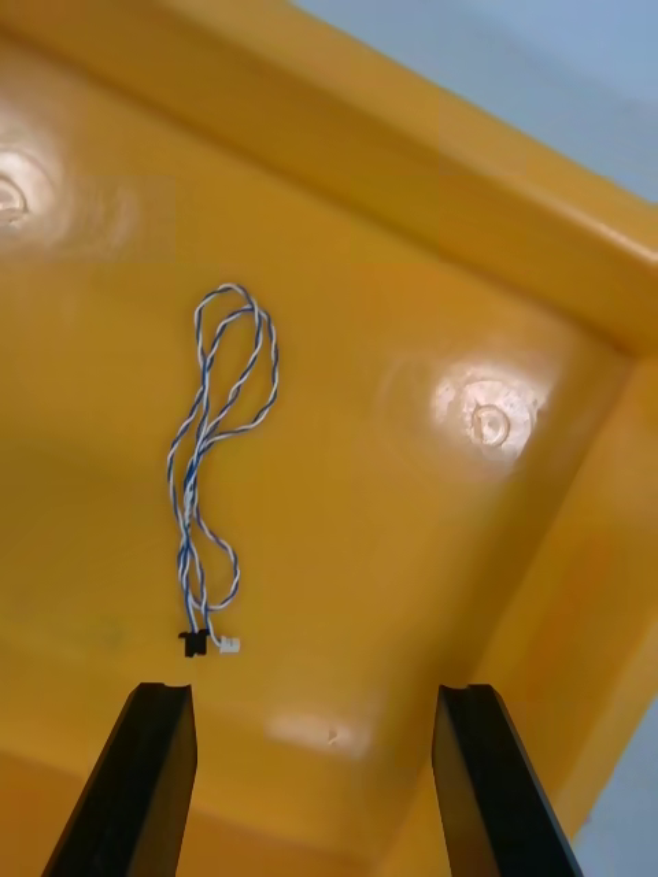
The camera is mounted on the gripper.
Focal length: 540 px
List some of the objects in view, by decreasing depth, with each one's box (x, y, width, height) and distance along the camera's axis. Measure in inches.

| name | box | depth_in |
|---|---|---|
| yellow plastic bin | [0, 0, 658, 877] | 9.0 |
| blue white twisted cable | [166, 284, 112, 367] | 8.5 |

